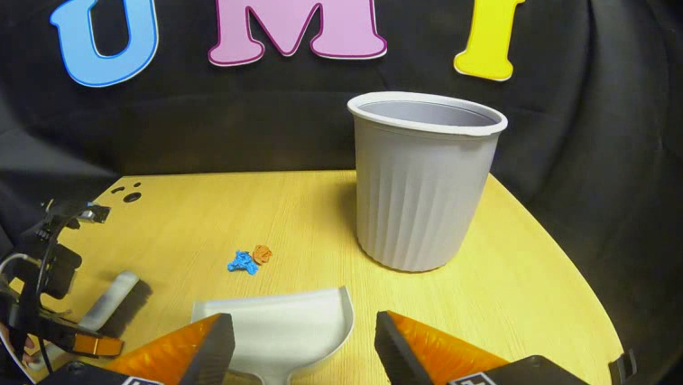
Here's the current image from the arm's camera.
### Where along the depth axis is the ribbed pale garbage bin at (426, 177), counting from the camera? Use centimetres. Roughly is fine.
32

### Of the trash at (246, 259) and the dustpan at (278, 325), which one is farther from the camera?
trash

